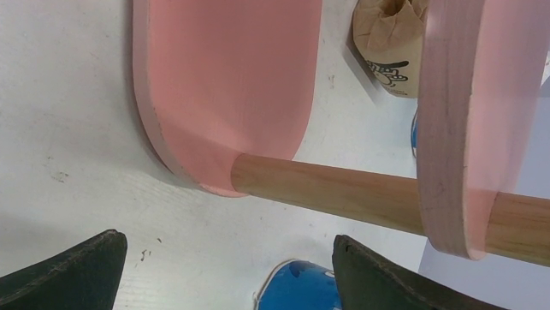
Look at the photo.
### Suppose the picture is drawn on a screen starting at its top row. Which shows up first, the brown paper towel roll located at (389, 14) or the wooden post located at (545, 232)? Format: JSON
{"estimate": "the brown paper towel roll"}

### Would the brown paper towel roll located at (389, 14) have a smaller row number than the wooden post located at (545, 232) in an image array where row 0 is the top? Format: JSON
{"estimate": "yes"}

### Compared with the brown paper towel roll located at (389, 14), does the wooden post located at (545, 232) need the focus ring turned more toward infinity? Format: JSON
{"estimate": "no"}

### Which direction, right or left, would you tug the wooden post located at (545, 232) to get it farther from the middle of the image? Format: JSON
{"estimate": "right"}

### To set a cup down right next to the brown paper towel roll located at (389, 14), which side of the image should it go on, right or left? Format: JSON
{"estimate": "right"}

